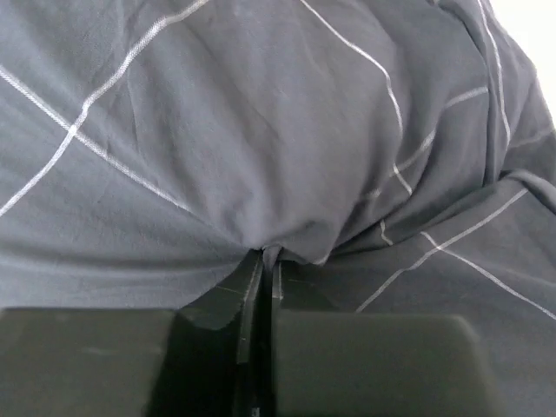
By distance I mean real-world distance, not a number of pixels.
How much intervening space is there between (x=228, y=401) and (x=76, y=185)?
10.7 centimetres

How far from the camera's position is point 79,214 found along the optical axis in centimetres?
13.0

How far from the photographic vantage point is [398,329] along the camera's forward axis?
3.2cm

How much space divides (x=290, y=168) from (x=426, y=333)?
0.329 ft

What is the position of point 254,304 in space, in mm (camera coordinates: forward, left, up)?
(82, 8, -24)

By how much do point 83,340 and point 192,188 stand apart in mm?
102

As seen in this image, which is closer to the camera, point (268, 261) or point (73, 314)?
point (73, 314)

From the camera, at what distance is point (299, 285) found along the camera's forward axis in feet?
0.310

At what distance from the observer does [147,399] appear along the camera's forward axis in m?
0.029

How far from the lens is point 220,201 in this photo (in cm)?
12.9

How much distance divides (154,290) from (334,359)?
12.2cm

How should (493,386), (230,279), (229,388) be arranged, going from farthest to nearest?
(230,279)
(229,388)
(493,386)

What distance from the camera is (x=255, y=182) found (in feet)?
0.413

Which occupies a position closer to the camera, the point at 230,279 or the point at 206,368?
the point at 206,368

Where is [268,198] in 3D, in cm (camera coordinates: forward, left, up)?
(12.6, 0.7, 0.3)

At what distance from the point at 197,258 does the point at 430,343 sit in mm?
114

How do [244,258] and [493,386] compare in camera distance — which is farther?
[244,258]

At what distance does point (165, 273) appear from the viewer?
0.441 ft

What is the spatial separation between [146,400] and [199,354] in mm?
14

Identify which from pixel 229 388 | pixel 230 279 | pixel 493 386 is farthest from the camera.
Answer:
pixel 230 279

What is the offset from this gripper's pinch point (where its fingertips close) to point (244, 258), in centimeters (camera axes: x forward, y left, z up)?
(-2.9, 0.9, 0.1)

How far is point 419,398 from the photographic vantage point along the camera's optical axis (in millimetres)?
29

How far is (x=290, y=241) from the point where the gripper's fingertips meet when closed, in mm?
23

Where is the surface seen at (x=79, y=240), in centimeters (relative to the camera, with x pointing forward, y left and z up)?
(12.9, 7.9, -1.3)

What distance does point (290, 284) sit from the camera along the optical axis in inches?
3.69
